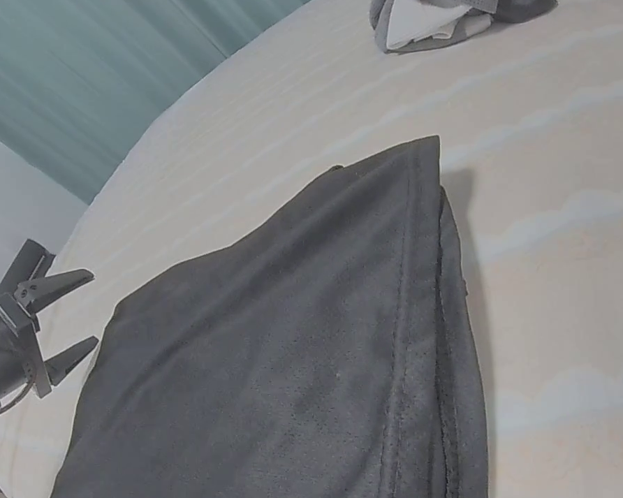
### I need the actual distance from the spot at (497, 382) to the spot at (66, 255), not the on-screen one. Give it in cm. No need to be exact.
110cm

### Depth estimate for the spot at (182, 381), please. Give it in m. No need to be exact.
0.20m

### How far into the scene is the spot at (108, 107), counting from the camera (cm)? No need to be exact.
184cm

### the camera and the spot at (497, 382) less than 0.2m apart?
Yes

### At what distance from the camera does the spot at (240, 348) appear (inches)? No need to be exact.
7in

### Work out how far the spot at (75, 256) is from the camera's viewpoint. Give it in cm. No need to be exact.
79cm

